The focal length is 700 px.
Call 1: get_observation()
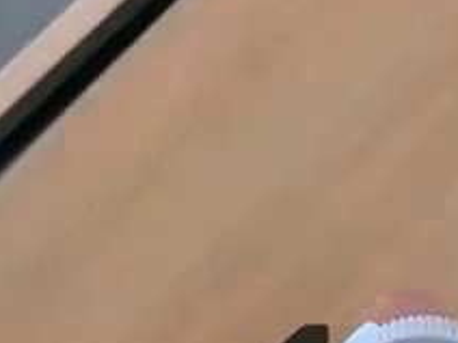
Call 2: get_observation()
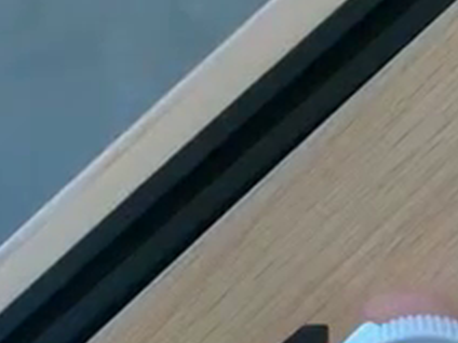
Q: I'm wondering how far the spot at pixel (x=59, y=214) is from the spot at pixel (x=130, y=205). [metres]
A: 0.028 metres.
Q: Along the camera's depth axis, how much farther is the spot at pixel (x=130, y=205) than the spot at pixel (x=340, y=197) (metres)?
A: 0.048 metres.
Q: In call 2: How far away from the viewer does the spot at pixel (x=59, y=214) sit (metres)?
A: 0.214 metres.
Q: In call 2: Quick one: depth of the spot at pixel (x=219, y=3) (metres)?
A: 1.143 metres.
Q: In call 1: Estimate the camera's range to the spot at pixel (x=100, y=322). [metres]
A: 0.191 metres.
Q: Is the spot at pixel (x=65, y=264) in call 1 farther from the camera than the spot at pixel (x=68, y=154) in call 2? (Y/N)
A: N.
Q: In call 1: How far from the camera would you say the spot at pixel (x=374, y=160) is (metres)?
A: 0.182 metres.
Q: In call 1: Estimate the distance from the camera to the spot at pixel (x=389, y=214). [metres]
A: 0.179 metres.
